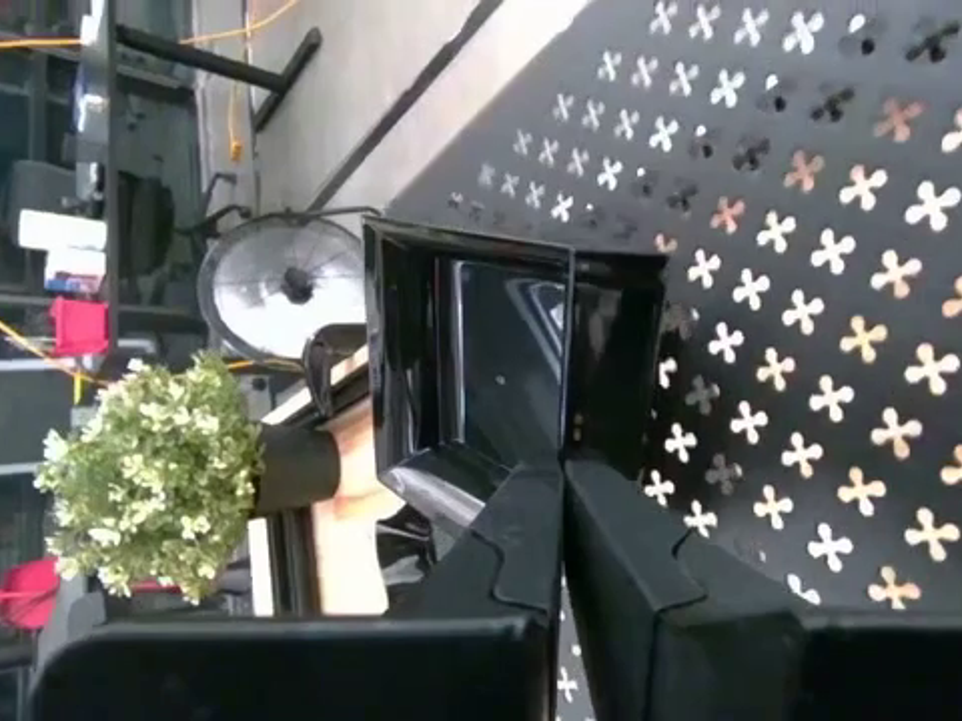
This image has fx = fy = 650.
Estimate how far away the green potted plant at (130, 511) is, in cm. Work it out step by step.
True size ≈ 17.3 cm
Edge pixels: (58, 571), (248, 416)
Size in the image = √((248 - 58)² + (571 - 416)²) = 245 px
Depth = focal length · true size / size in the image = 650 · 17.3 / 245 = 45.9 cm
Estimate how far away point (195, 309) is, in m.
3.481
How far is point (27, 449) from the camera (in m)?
2.627
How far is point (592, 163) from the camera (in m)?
0.153
